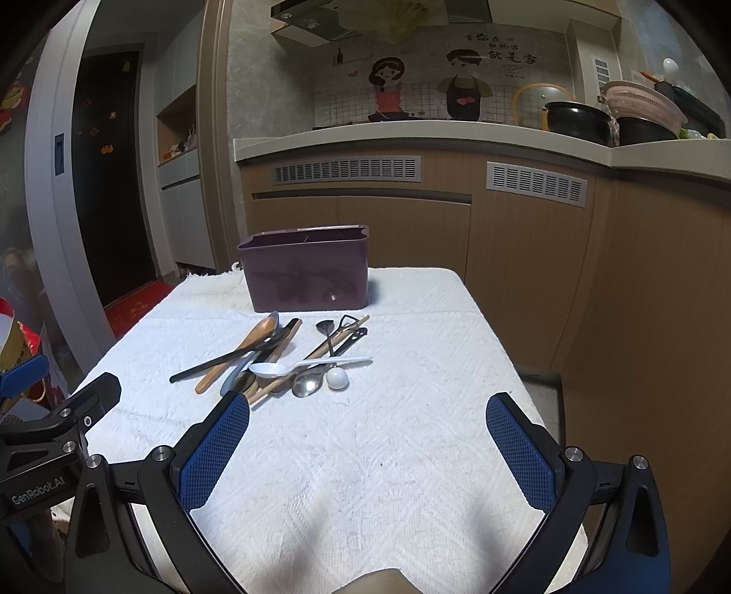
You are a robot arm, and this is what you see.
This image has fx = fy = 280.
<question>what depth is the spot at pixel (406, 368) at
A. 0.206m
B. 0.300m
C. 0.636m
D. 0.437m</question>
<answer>B</answer>
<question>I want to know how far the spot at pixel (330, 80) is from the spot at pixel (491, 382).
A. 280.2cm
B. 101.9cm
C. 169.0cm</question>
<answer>C</answer>
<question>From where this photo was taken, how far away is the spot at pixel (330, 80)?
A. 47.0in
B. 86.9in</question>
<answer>A</answer>
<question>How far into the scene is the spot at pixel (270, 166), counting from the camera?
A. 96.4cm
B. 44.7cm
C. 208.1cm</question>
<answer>A</answer>
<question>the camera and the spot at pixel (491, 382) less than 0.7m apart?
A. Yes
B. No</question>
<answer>A</answer>
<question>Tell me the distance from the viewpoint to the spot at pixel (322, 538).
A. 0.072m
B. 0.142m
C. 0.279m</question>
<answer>B</answer>
